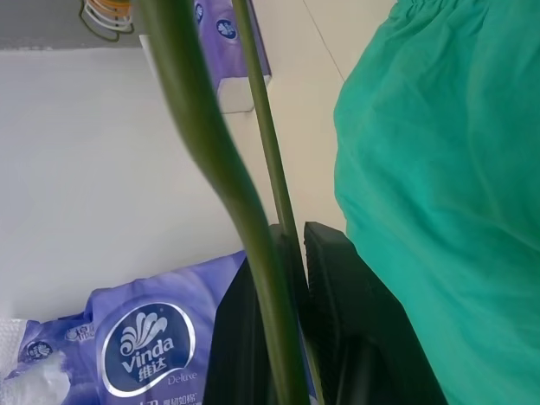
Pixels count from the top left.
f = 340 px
At what distance from the camera does the spot at pixel <125, 365> appear? Reply in plain English. From where the picture was taken, the spot at pixel <125, 365> is about 40.4cm away.
Need depth of the spot at pixel <149, 377> from the camera. Reply in plain English. The image puts the spot at pixel <149, 377> at a depth of 39.6cm.
Estimate how far the spot at pixel <125, 365> lies from the spot at pixel <466, 145> in the physical scene. Reply in plain English. A string stretched from the spot at pixel <466, 145> to the spot at pixel <125, 365> would measure 42.8cm.
How far would I have to move to get from the spot at pixel <149, 377> to the spot at pixel <138, 306> in a straight line? Reply in plain English. distance from the spot at pixel <149, 377> to the spot at pixel <138, 306> is roughly 8.4cm
How far is the spot at pixel <434, 158> from the spot at pixel <505, 369>? Reply in plain English. The actual distance between the spot at pixel <434, 158> and the spot at pixel <505, 369> is close to 10.2cm.
Which would the camera see as farther away: the spot at pixel <138, 306> or the spot at pixel <434, 158>? Reply in plain English. Of the spot at pixel <138, 306> and the spot at pixel <434, 158>, the more distant from the viewpoint is the spot at pixel <138, 306>.
Which of the spot at pixel <505, 369> and the spot at pixel <196, 395> is the camera farther from? Reply in plain English. In this photo, of the spot at pixel <505, 369> and the spot at pixel <196, 395>, the more distant one is the spot at pixel <196, 395>.
